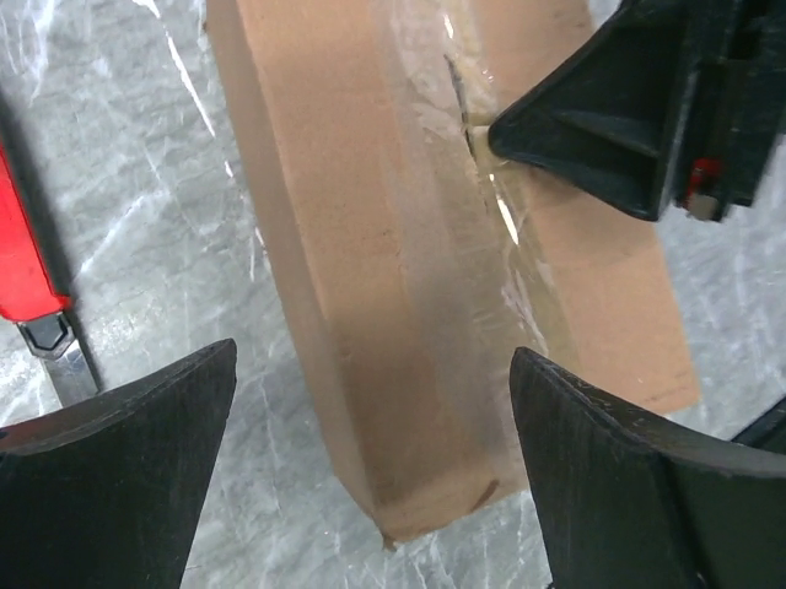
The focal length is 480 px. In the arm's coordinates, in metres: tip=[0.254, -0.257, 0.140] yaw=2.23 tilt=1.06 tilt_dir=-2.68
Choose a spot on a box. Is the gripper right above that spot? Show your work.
Box: pixel (426, 257)
Spot straight below the gripper: (352, 356)
Gap right in the picture ≈ 0.028 m
Gap up in the picture ≈ 0.038 m
Picture right, in the arm's axes = (cos(yaw), sin(yaw)) = (cos(2.23), sin(2.23)) = (-0.612, 0.790)
Picture up, in the arm's axes = (-sin(yaw), cos(yaw)) = (-0.790, -0.612)
Move = gap right × picture right + gap up × picture up = 0.028 × (-0.612, 0.790) + 0.038 × (-0.790, -0.612) = (-0.047, -0.001) m
New position = tip + move = (0.254, -0.257) + (-0.047, -0.001) = (0.207, -0.258) m
Distance to move = √((-0.047)² + (-0.001)²) = 0.047 m
Lined up (within 0.02 m)? 0.047 ≥ 0.02, so no
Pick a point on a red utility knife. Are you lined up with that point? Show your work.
Red utility knife: pixel (31, 301)
Spot straight below the gripper: (352, 356)
Gap right in the picture ≈ -0.128 m
Gap up in the picture ≈ 0.024 m
Picture right, in the arm's axes = (cos(yaw), sin(yaw)) = (cos(2.23), sin(2.23)) = (-0.612, 0.790)
Picture up, in the arm's axes = (-sin(yaw), cos(yaw)) = (-0.790, -0.612)
Move = gap right × picture right + gap up × picture up = -0.128 × (-0.612, 0.790) + 0.024 × (-0.790, -0.612) = (0.059, -0.116) m
New position = tip + move = (0.254, -0.257) + (0.059, -0.116) = (0.313, -0.373) m
Distance to move = √(0.059² + (-0.116)²) = 0.130 m
Lined up (within 0.02 m)? 0.130 ≥ 0.02, so no
